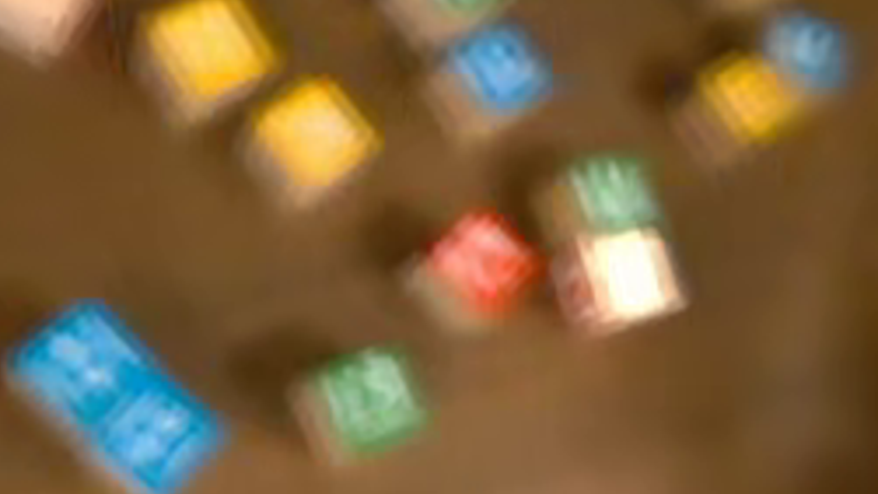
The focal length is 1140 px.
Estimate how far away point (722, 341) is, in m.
0.49
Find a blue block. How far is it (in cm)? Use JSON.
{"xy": [89, 376], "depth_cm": 35.6}
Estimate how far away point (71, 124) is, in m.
0.41
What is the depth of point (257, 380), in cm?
40.6
